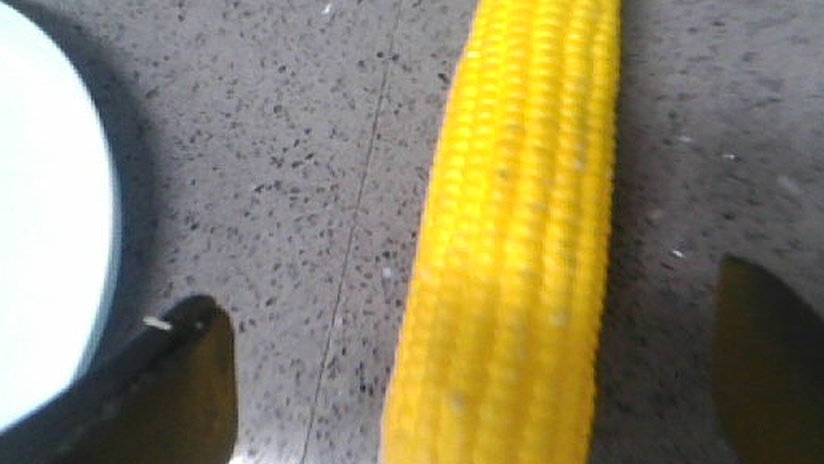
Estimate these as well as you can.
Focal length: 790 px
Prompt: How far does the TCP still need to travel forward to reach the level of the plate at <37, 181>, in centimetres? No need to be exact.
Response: 13 centimetres

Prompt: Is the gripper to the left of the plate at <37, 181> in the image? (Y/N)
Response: N

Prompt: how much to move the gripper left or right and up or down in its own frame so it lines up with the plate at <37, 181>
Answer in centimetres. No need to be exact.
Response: left by 14 centimetres, then down by 3 centimetres

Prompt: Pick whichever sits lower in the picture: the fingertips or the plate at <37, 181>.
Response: the fingertips

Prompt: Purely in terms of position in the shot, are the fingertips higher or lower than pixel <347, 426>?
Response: higher

